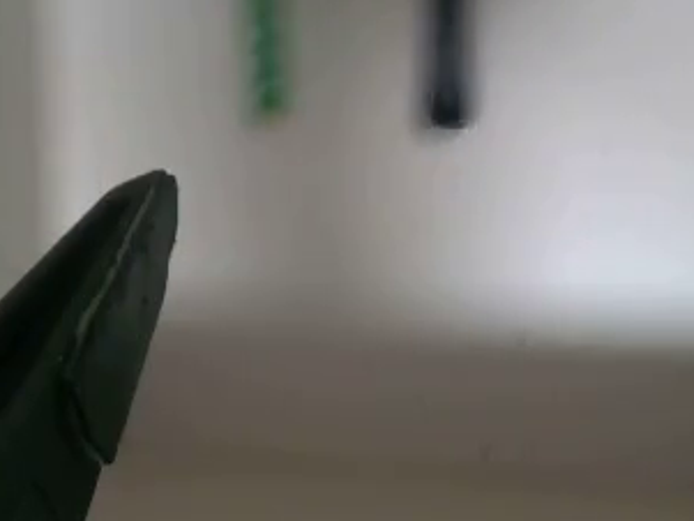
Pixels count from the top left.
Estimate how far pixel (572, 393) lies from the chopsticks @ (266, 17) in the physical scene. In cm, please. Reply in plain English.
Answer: From the chopsticks @ (266, 17) to pixel (572, 393) it is 21.0 cm.
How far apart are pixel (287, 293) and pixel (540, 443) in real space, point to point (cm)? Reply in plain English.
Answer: The Euclidean distance from pixel (287, 293) to pixel (540, 443) measures 13.3 cm.
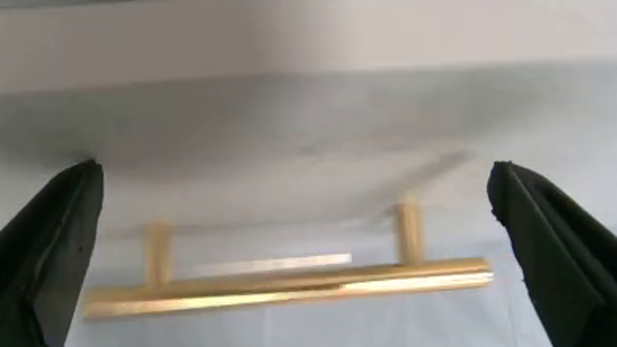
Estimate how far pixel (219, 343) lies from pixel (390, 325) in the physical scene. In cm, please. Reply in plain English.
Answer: From pixel (390, 325) to pixel (219, 343) it is 21.3 cm.
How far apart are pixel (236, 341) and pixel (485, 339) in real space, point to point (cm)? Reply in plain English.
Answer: The Euclidean distance from pixel (236, 341) to pixel (485, 339) measures 31.1 cm.
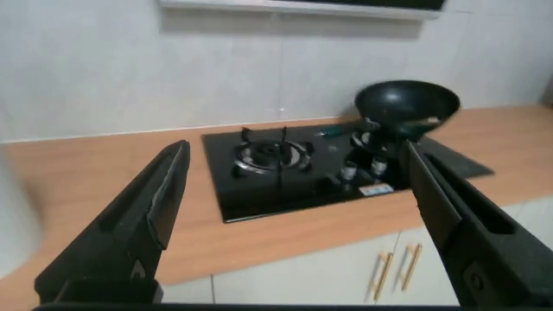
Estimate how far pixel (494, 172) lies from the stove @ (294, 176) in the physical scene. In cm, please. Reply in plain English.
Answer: From the stove @ (294, 176) to pixel (494, 172) it is 55.4 cm.
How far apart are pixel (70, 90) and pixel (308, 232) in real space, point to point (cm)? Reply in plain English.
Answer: The Euclidean distance from pixel (70, 90) to pixel (308, 232) measures 77.0 cm.
